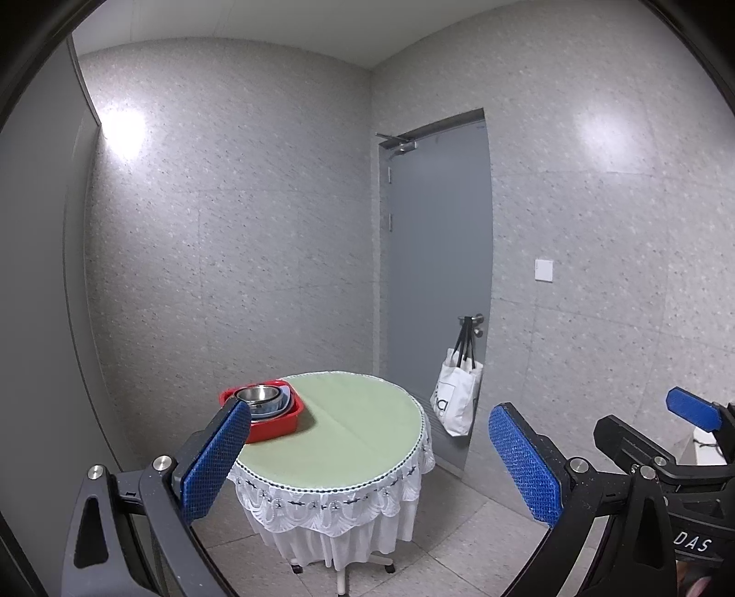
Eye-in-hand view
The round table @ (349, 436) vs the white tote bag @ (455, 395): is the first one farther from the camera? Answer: No.
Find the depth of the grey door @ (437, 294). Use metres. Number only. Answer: 1.71
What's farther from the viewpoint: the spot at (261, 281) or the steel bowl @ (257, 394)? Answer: spot at (261, 281)
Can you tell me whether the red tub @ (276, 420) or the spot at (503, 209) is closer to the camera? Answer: red tub @ (276, 420)
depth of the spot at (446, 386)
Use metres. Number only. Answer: 1.49
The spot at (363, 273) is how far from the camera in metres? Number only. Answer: 2.03
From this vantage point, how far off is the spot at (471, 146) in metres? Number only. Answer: 1.29
